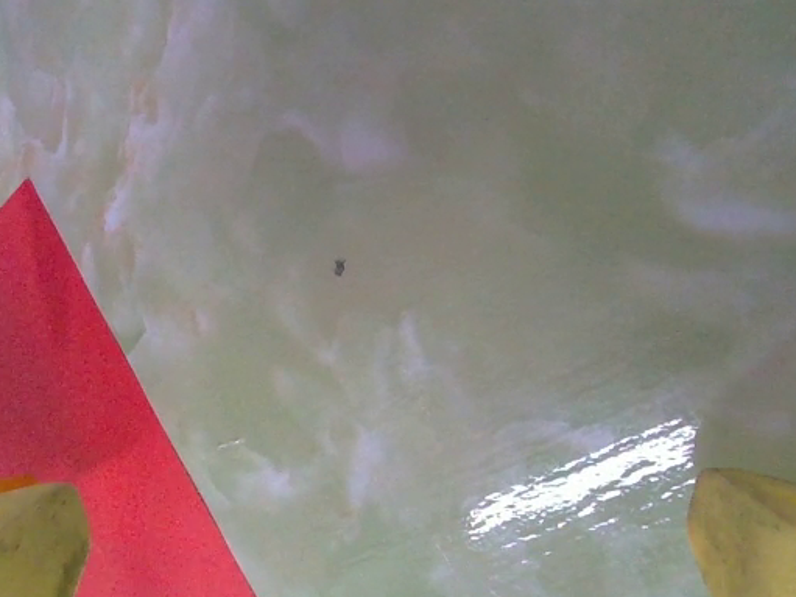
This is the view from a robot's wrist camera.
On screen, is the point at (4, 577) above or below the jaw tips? below
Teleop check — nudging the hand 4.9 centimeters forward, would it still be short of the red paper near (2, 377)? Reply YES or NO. YES
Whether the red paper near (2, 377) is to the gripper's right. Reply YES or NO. NO
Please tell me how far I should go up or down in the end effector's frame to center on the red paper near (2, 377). down: 4.9 centimeters
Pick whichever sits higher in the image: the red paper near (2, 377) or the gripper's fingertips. the red paper near (2, 377)
